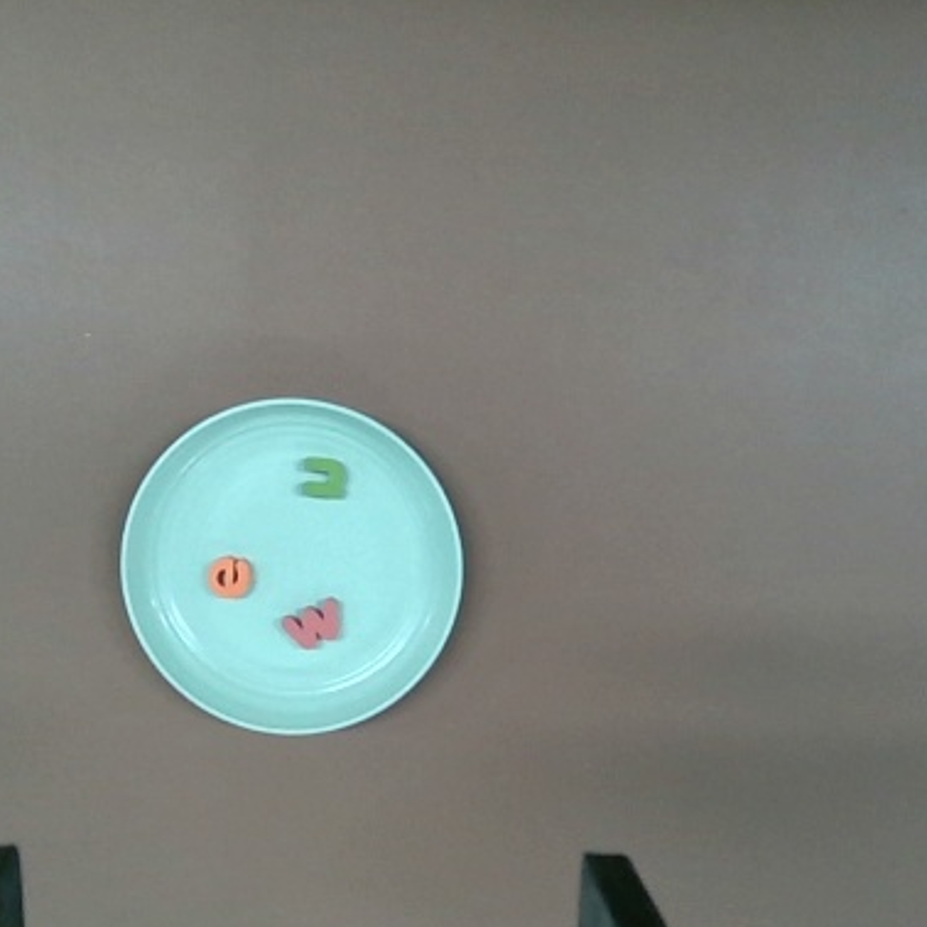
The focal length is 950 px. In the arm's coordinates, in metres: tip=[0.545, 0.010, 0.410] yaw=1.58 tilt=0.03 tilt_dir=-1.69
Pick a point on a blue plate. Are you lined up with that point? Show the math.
Blue plate: pixel (361, 535)
Where the gripper would land: (367, 552)
Error right in the image ≈ -0.003 m
Error up in the image ≈ 0.009 m
Image right, in the arm's axes = (cos(yaw), sin(yaw)) = (cos(1.58), sin(1.58)) = (-0.009, 1.000)
Image up, in the arm's axes = (-sin(yaw), cos(yaw)) = (-1.000, -0.009)
Move = error right × image right + error up × image up = -0.003 × (-0.009, 1.000) + 0.009 × (-1.000, -0.009) = (-0.009, -0.003) m
New position = tip + move = (0.545, 0.010) + (-0.009, -0.003) = (0.536, 0.007) m
Distance to move = √((-0.009)² + (-0.003)²) = 0.009 m
Lined up (within 0.02 m)? 0.009 < 0.02, so yes
